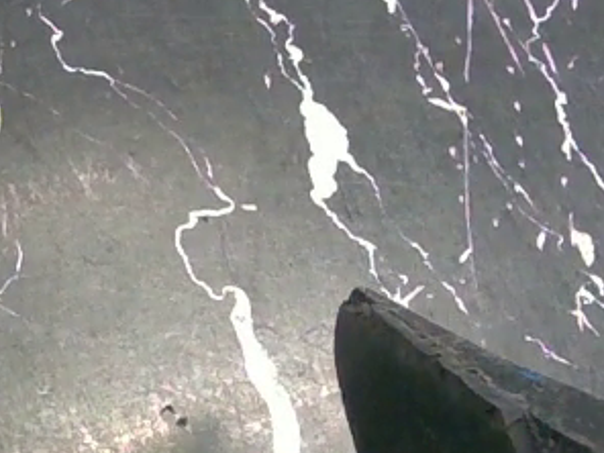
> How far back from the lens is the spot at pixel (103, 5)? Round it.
22 cm
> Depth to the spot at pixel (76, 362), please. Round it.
19 cm
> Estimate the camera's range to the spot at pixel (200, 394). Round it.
19 cm
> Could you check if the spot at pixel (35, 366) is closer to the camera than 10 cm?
no
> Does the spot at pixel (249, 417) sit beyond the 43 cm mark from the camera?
no
